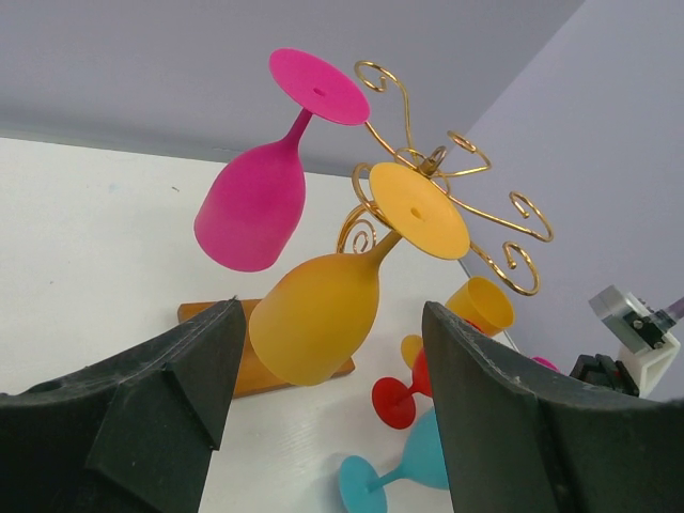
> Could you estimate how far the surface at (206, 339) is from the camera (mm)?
approx. 109 mm
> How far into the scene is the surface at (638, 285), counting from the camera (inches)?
approx. 28.6 in
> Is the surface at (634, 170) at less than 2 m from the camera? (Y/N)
Y
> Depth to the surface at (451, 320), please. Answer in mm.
approx. 118 mm
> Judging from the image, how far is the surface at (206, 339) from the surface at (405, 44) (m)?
approx. 0.721 m
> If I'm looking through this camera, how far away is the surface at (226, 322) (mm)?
approx. 125 mm
